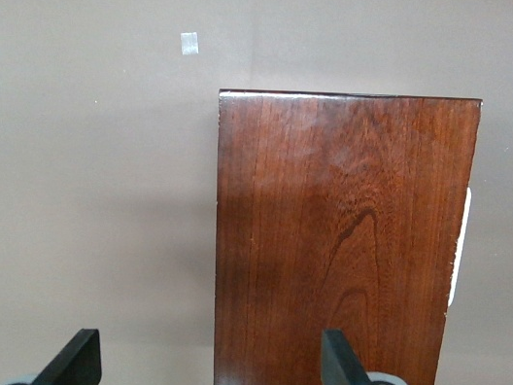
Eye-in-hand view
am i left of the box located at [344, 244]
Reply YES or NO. YES
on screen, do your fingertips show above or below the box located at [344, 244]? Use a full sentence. The fingertips appear below the box located at [344, 244] in the 2D image.
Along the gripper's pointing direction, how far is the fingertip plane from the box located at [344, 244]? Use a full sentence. The forward distance from the fingertips along the gripper's axis to the box located at [344, 244] is 23.1 centimetres.
